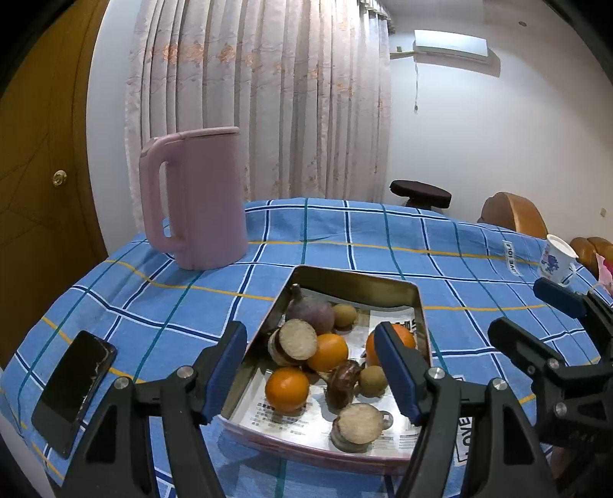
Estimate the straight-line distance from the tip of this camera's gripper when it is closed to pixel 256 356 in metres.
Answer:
0.096

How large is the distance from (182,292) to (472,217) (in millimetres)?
2811

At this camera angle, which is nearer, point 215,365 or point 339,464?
point 215,365

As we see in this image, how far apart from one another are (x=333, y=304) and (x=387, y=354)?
0.631ft

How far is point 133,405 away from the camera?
0.173ft

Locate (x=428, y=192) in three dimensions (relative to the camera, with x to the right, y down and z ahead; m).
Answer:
(1.113, -0.667, 1.911)

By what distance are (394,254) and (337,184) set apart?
5.018ft

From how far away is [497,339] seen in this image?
0.096 meters

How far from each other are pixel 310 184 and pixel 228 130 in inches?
47.46

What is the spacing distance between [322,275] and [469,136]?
2662 mm

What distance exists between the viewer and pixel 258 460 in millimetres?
126

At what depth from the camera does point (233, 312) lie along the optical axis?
26.5cm

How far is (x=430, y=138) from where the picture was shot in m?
2.061

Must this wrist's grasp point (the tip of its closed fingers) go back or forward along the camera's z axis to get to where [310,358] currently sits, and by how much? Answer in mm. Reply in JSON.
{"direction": "forward", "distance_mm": 61}

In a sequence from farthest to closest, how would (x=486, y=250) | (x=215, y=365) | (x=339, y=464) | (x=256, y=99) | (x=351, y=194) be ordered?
(x=351, y=194) > (x=256, y=99) > (x=486, y=250) > (x=339, y=464) > (x=215, y=365)

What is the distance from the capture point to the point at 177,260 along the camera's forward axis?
345 millimetres

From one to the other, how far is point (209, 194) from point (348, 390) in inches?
11.76

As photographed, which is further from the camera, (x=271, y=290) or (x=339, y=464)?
(x=271, y=290)

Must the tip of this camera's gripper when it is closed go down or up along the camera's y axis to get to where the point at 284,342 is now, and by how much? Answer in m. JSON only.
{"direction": "down", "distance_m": 0.024}

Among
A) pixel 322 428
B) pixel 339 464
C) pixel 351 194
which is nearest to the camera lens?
pixel 339 464

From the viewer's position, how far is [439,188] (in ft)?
6.709

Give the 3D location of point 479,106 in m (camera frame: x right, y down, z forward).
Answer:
(1.795, -1.664, 1.558)

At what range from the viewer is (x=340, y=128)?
1.577 m

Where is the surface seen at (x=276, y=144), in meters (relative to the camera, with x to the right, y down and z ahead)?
(-0.176, -0.652, 1.157)

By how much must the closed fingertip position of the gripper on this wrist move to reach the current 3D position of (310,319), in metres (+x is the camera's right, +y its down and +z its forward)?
(0.002, 0.016, 0.083)

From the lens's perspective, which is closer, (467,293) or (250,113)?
(467,293)

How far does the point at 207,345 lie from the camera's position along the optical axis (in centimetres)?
21.9
